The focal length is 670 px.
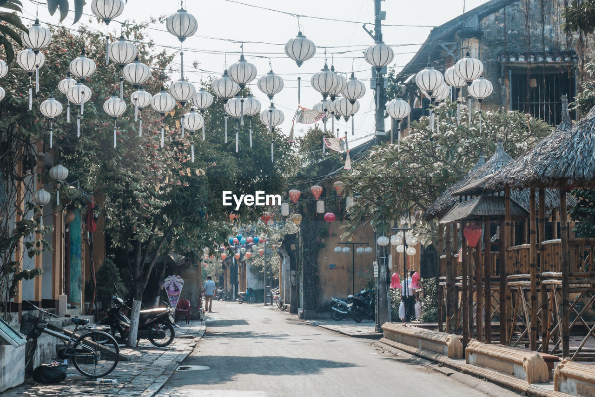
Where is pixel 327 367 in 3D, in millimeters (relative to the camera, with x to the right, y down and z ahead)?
(595, 3351, 13305)

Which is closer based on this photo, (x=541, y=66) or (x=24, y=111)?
(x=24, y=111)

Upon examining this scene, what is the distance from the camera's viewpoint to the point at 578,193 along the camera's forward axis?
59.9 feet

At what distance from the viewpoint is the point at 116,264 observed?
29.3 metres

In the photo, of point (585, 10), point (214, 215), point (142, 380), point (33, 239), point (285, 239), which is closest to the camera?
point (585, 10)

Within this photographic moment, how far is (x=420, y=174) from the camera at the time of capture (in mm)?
17969

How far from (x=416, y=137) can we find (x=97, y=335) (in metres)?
10.7

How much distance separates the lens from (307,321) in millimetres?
31703

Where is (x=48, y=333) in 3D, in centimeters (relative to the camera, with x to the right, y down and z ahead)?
(-426, 231, 1145)

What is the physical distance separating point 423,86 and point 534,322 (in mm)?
4637

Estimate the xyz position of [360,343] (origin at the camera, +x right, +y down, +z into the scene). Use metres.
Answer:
(1.88, 4.29, 19.81)

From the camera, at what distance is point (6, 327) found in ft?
33.3

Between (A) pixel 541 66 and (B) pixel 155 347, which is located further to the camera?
(A) pixel 541 66

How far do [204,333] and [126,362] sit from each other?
378 inches

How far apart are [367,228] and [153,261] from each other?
63.5ft

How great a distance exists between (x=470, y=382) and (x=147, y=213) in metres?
7.92

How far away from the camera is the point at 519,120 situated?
1898 cm

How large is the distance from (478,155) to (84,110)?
1071cm

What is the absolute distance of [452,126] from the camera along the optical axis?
19.1 meters

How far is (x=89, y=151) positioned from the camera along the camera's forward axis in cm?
1307

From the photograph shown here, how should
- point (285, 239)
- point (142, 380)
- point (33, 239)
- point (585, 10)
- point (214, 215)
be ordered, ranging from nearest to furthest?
1. point (585, 10)
2. point (142, 380)
3. point (33, 239)
4. point (214, 215)
5. point (285, 239)

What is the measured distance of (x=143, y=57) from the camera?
50.0ft

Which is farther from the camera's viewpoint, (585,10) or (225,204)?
(225,204)
